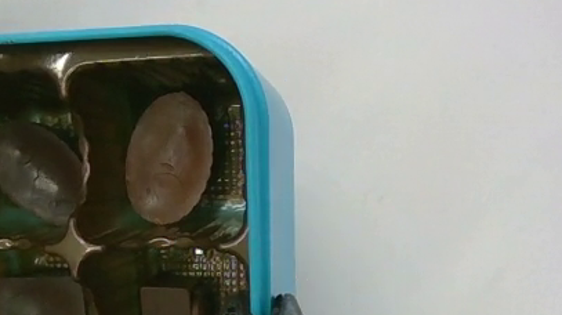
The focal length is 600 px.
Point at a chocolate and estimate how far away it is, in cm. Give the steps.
Pixel: (169, 149)
Edge pixels: (169, 94), (169, 223)
Apparent size = 223 - 94 = 129 px
Actual size ≈ 3.6 cm
Depth = focal length × actual size / apparent size = 600 × 3.6 / 129 = 16.7 cm
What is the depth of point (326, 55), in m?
0.356
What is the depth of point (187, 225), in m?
0.179
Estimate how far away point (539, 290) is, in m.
0.370
